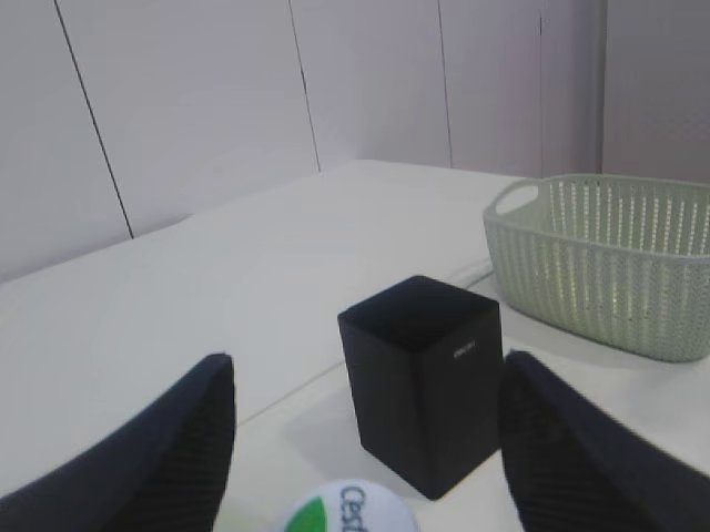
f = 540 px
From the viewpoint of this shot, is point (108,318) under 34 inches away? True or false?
true

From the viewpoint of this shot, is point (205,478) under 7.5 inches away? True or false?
true

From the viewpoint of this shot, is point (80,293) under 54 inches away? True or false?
true

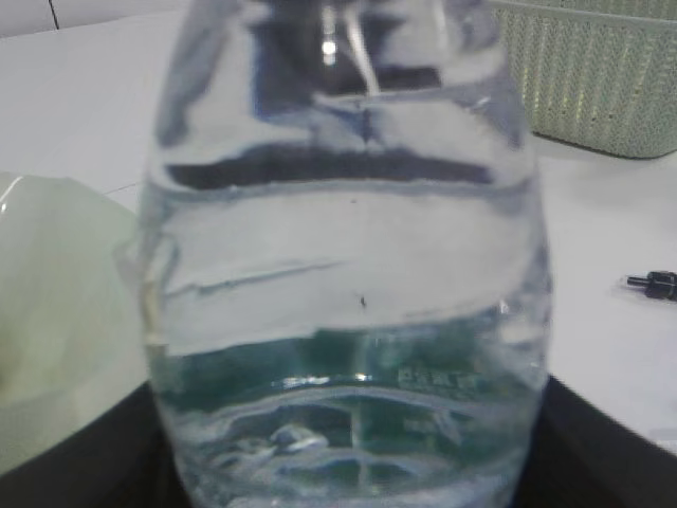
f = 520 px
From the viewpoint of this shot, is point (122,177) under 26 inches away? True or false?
true

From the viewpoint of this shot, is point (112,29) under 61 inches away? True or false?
true

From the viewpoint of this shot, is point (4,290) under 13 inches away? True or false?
true

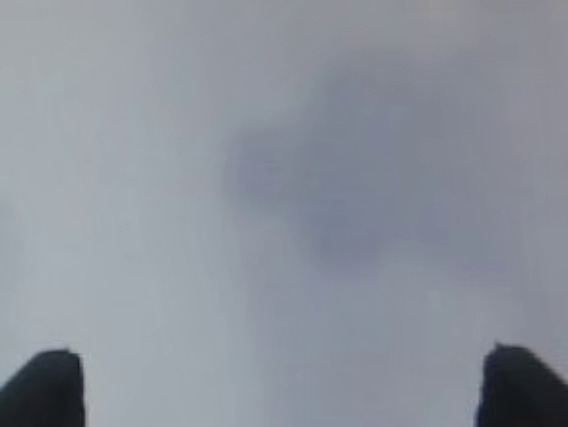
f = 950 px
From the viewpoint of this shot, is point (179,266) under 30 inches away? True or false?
true

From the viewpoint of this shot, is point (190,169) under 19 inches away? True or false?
true

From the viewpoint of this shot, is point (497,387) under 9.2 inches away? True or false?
true

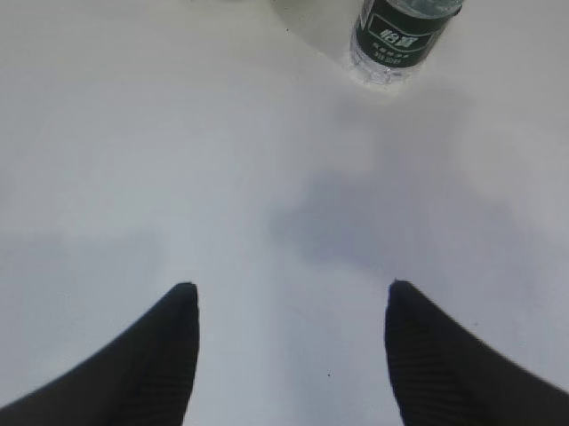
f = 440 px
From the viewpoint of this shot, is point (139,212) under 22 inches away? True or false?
true

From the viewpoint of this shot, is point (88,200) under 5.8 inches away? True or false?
false

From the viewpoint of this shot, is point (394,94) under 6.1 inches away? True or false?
false

